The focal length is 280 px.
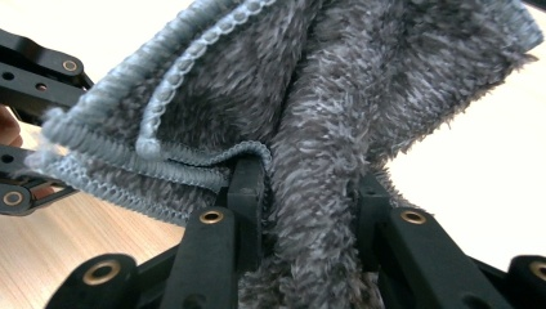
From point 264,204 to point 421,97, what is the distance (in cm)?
6.1

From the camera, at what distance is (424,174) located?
23.2 cm

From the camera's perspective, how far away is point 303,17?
0.080m

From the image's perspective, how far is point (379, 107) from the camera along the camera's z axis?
0.311 ft

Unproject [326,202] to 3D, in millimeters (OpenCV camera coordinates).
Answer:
(14, 13, 75)

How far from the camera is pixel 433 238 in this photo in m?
0.062

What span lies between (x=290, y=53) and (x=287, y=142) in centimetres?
2.6

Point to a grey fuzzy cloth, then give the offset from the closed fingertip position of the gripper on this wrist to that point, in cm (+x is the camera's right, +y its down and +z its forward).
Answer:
[335, 77], offset (1.0, -2.9, -2.9)

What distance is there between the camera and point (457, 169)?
9.25 inches

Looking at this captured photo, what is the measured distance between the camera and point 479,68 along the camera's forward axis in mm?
82

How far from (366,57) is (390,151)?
37 millimetres

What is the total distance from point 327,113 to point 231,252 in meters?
0.047

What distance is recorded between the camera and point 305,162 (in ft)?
0.262

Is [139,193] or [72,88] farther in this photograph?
[72,88]

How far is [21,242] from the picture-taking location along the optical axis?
0.675 ft

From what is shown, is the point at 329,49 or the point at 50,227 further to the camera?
the point at 50,227

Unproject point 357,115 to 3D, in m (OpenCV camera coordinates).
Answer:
(0.025, -0.012, 0.083)

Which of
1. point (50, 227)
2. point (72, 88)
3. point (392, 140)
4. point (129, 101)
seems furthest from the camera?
point (50, 227)
